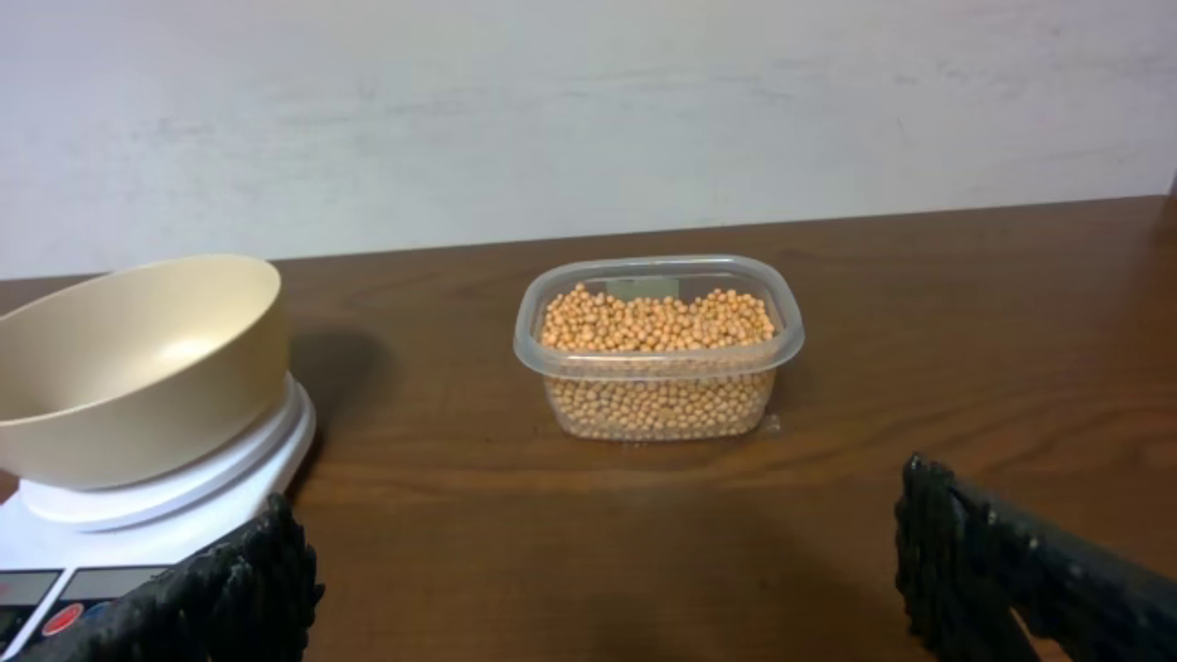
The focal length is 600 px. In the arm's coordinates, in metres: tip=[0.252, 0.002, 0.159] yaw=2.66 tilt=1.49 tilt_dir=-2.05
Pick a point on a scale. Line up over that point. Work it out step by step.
Scale: pixel (92, 541)
Spot straight below the gripper: below the image
Error right in the image ≈ -0.254 m
Error up in the image ≈ 0.139 m
Image right, in the arm's axes = (cos(yaw), sin(yaw)) = (cos(2.66), sin(2.66)) = (-0.886, 0.463)
Image up, in the arm's axes = (-sin(yaw), cos(yaw)) = (-0.463, -0.886)
Move = error right × image right + error up × image up = -0.254 × (-0.886, 0.463) + 0.139 × (-0.463, -0.886) = (0.161, -0.241) m
Goal = tip + move = (0.252, 0.002) + (0.161, -0.241) = (0.413, -0.239) m
Length of the move = √(0.161² + (-0.241)²) = 0.290 m
Lined up already (within 0.02 m)? 0.290 ≥ 0.02, so no
